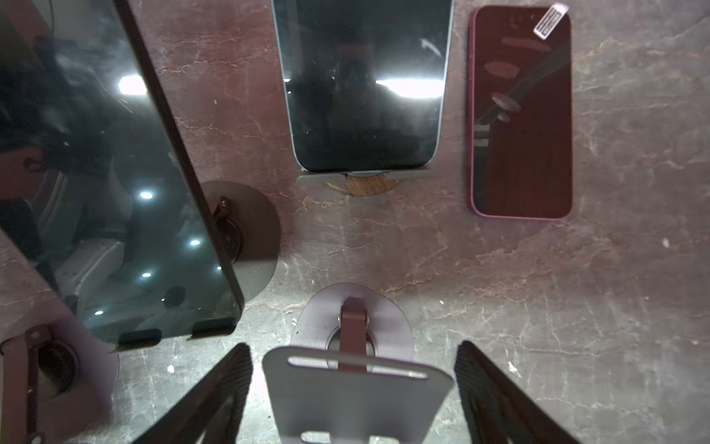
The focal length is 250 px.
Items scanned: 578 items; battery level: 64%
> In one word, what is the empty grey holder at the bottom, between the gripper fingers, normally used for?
Support
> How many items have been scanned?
578 items
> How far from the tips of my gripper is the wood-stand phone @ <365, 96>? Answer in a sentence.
Distance is 0.101 metres.
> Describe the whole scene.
Several devices with dark, glossy screens are set out on a mottled, veined surface. Some rest on stands with round bases, and bright lights reflect off their screens. An empty grey stand sits at the bottom between two dark gripper fingers.
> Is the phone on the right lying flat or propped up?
Lying flat
